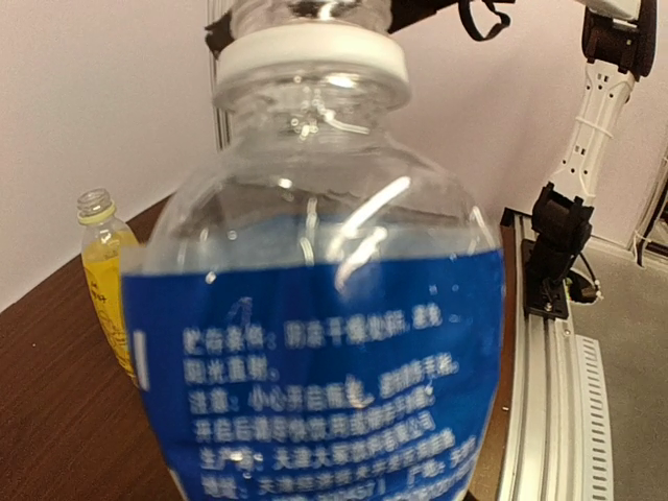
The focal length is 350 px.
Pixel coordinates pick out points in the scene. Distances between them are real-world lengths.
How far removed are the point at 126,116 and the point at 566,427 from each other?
84.8 centimetres

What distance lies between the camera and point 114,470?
241mm

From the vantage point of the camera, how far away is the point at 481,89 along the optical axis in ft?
1.876

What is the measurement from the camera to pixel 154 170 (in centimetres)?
67.3

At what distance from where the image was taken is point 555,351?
0.378 meters

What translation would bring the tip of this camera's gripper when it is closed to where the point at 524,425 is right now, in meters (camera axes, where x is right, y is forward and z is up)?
(0.183, 0.205, -0.113)

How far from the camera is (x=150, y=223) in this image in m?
0.604

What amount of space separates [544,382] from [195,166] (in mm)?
830

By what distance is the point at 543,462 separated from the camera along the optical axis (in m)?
0.262

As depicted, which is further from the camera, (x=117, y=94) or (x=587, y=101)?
(x=117, y=94)

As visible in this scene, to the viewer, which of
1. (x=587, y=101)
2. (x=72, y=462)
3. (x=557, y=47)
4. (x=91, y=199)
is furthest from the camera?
(x=557, y=47)

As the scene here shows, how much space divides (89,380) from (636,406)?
649mm

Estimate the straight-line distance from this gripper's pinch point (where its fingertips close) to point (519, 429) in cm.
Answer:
29.3

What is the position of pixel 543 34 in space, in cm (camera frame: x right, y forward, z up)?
(35.7, 46.8, 40.4)

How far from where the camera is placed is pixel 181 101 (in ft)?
2.233

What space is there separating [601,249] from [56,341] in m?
0.942

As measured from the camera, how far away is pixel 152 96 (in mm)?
602

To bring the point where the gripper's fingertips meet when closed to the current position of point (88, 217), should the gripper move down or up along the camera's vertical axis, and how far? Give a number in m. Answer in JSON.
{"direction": "up", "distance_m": 0.084}

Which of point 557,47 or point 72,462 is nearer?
point 72,462

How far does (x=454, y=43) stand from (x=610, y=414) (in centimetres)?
63.5

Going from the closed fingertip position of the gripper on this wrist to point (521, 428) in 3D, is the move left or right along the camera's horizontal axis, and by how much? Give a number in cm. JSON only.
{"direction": "right", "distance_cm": 17.9}

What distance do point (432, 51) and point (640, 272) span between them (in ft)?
1.937

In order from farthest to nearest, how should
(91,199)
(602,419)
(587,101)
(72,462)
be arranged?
(587,101) → (602,419) → (72,462) → (91,199)

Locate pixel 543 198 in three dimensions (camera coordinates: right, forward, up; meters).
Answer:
(0.274, 0.423, 0.086)

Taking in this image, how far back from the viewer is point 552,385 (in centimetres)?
33.6

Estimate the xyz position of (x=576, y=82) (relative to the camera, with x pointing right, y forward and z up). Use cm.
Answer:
(43.1, 49.3, 33.0)

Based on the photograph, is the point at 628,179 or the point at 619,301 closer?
the point at 619,301
